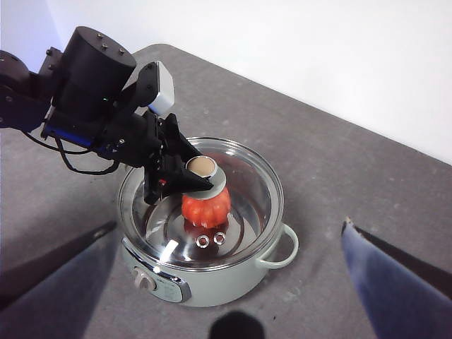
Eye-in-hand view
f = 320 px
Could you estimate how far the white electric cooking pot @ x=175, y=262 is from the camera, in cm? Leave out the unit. 39.9
